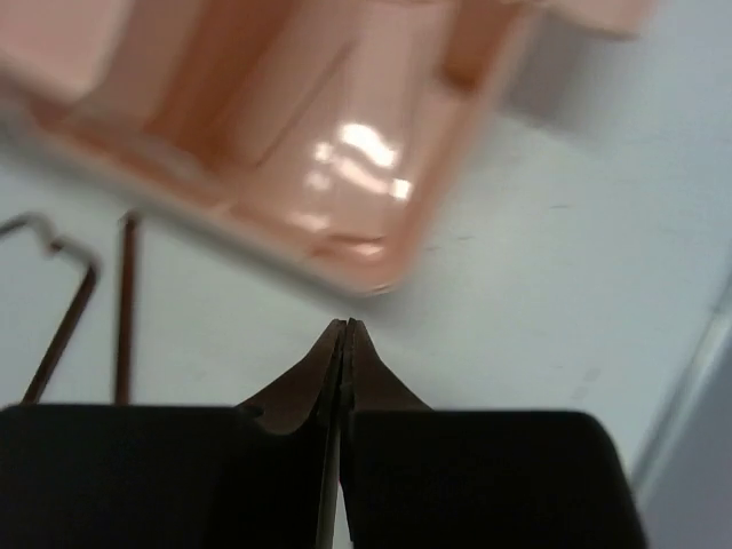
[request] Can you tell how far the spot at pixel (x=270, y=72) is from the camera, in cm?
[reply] 31.3 centimetres
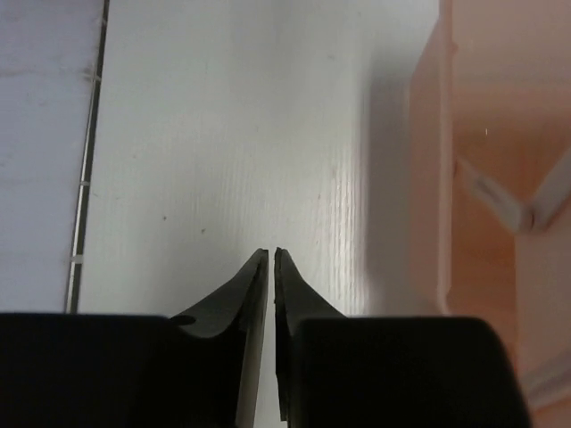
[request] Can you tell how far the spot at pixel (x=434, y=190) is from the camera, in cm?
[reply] 29.2 centimetres
